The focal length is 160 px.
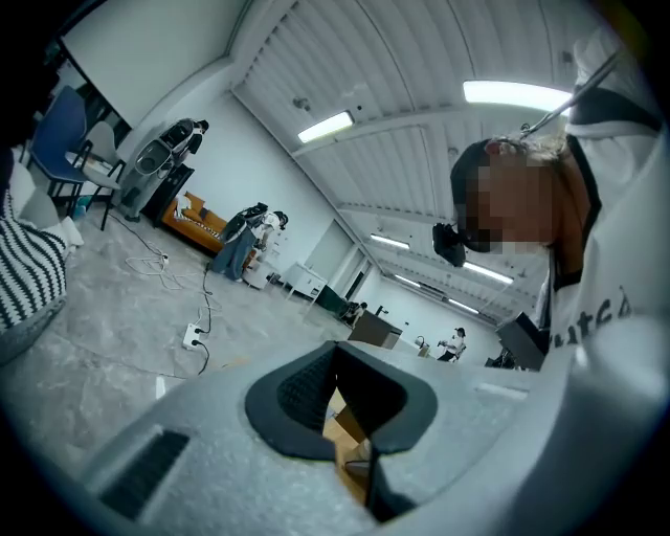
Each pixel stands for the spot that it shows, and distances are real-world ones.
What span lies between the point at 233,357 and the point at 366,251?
5333 millimetres

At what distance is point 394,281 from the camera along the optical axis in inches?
239.19

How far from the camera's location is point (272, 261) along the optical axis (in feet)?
11.582

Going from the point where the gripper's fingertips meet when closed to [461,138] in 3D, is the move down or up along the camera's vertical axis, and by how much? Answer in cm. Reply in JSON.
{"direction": "up", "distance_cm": 151.7}

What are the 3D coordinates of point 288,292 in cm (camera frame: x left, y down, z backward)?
(126.5, 76.6, -406.2)

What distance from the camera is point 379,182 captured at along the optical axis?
285.7cm

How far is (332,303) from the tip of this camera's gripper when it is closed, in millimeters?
5063

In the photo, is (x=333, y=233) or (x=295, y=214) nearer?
(x=295, y=214)

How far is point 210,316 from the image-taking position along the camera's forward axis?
112.7 centimetres

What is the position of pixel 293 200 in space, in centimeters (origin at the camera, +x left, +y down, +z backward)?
(105.6, -158.1, -371.3)

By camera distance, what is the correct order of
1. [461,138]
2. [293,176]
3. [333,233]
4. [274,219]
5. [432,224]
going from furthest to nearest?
[333,233] → [293,176] → [432,224] → [274,219] → [461,138]

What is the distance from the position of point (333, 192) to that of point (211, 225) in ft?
10.114

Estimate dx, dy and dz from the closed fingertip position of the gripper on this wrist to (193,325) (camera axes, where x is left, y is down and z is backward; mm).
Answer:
(1026, 384, -748)

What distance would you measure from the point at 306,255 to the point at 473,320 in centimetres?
626.0

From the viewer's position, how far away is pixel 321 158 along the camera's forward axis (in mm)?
3088

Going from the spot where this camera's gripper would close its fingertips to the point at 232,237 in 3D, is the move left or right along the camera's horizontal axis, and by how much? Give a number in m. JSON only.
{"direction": "left", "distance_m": 1.447}

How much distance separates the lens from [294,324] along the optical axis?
2.295 m

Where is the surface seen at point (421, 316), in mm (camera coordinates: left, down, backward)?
(-3137, 1952, -5255)

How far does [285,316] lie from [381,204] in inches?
121.39

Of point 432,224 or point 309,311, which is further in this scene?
point 309,311

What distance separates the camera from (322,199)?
14.072ft

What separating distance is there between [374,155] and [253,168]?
2.447 metres

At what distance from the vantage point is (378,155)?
89.29 inches

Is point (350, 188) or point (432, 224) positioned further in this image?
point (350, 188)

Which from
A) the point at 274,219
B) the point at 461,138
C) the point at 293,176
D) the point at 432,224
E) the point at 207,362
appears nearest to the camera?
the point at 207,362

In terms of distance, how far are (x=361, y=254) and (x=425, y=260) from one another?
229.4 centimetres

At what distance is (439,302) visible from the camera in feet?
16.821
